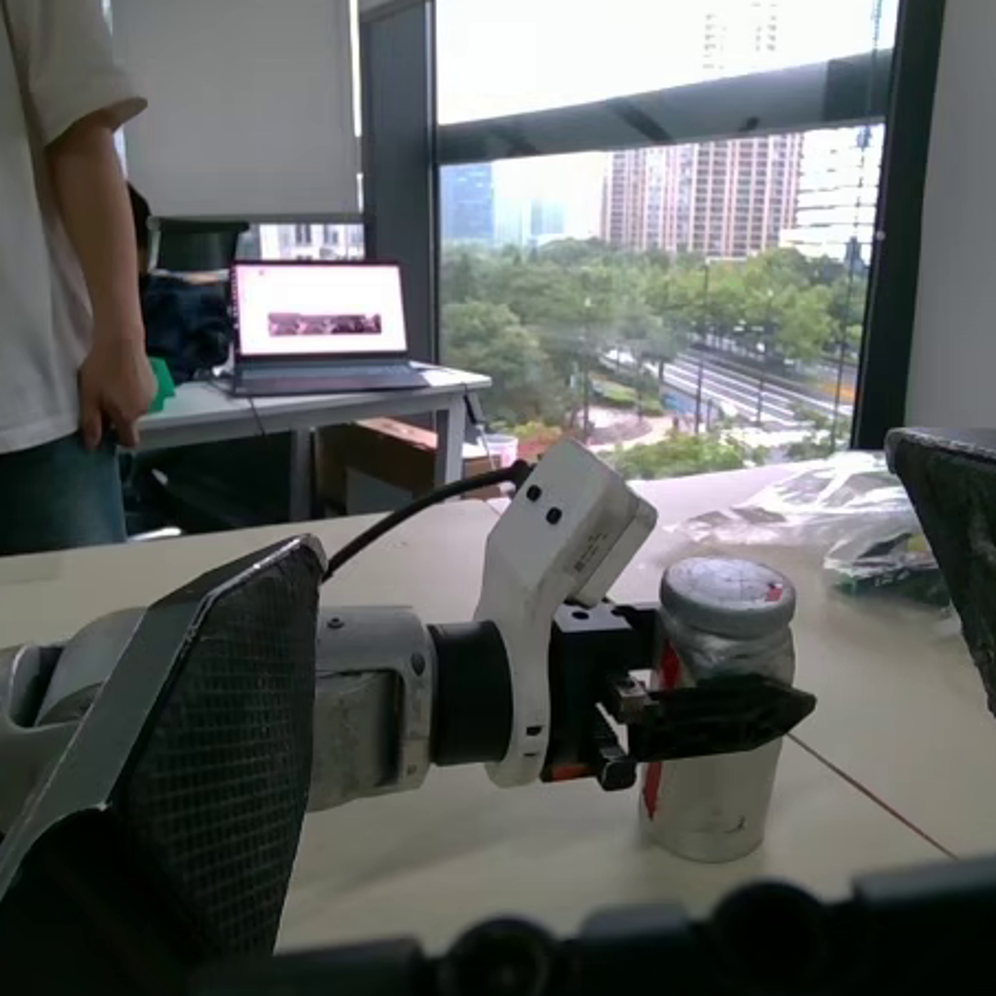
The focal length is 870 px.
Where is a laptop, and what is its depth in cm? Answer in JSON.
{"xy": [318, 325], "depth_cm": 137.4}
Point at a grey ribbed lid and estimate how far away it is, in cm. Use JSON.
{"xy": [723, 596], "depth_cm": 30.6}
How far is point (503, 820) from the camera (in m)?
0.361
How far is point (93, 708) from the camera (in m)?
0.068
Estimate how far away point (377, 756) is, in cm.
27.2
